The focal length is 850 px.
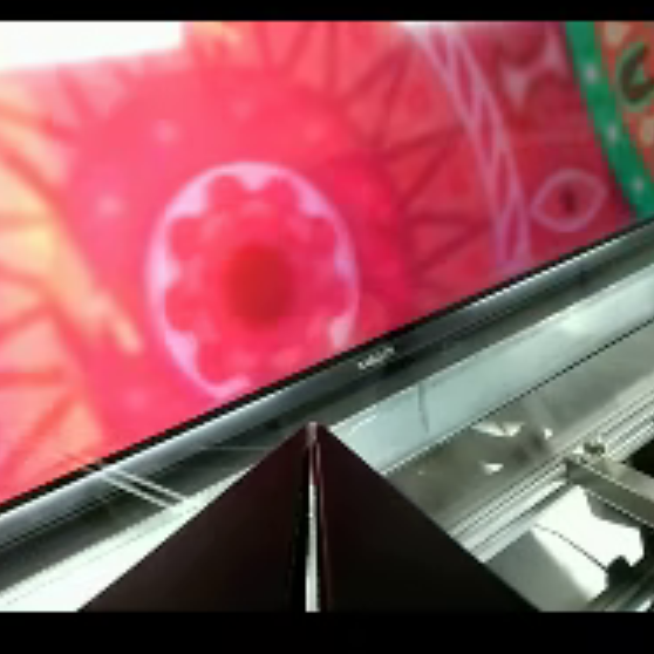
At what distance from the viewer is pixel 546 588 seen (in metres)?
0.556

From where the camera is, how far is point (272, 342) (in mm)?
436

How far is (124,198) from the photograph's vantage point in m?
0.368

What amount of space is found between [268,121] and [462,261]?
166mm

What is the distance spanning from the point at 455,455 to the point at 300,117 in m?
0.218

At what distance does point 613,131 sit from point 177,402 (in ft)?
1.244

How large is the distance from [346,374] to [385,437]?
41 millimetres

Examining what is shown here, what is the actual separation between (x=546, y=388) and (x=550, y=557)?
0.110 meters

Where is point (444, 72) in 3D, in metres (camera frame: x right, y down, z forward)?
(0.067, -0.146, 0.486)

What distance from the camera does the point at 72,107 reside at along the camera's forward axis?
350mm

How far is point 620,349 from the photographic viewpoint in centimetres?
60.6

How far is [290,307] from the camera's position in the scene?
44.0 centimetres

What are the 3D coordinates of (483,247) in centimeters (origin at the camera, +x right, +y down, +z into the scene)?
(9.7, -4.9, 52.9)

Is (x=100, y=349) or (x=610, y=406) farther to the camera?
(x=610, y=406)

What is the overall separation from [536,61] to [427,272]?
0.516ft

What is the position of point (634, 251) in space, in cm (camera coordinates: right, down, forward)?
(22.9, -5.6, 63.5)

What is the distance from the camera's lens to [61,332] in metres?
0.359

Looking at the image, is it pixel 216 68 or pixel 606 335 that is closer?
pixel 216 68

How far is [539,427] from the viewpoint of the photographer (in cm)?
55.3

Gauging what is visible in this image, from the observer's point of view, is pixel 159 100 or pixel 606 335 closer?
pixel 159 100

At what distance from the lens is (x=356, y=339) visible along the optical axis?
476mm
